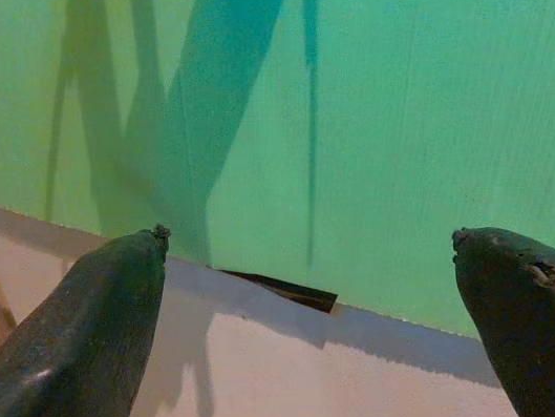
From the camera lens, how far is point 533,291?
7.2cm

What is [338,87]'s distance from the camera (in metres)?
0.203

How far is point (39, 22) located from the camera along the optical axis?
0.274 metres

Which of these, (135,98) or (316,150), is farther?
(135,98)

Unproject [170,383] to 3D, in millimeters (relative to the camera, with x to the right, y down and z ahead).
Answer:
(-110, 180, 442)

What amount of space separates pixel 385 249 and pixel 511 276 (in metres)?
0.154

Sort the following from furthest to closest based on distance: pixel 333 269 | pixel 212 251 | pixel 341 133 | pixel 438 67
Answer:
1. pixel 212 251
2. pixel 333 269
3. pixel 341 133
4. pixel 438 67

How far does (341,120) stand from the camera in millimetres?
210

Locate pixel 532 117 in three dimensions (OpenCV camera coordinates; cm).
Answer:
(10.5, -3.8, 17.3)

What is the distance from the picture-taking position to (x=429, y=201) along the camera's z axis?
20.8cm

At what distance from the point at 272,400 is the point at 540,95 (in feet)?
1.036

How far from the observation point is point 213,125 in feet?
0.809

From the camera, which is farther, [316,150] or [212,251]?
[212,251]

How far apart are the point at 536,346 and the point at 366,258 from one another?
16.6cm

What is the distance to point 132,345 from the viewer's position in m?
0.079

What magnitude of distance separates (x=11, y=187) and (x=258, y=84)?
0.279 meters

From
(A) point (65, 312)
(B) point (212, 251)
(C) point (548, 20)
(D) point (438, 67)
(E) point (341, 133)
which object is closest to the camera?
(A) point (65, 312)

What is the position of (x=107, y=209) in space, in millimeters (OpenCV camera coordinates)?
(-130, 1, 326)

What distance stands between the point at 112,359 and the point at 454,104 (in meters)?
0.169

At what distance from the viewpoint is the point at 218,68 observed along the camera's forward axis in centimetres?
22.8

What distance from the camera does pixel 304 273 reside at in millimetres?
265

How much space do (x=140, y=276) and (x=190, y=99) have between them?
180mm

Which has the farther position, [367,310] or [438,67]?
[367,310]
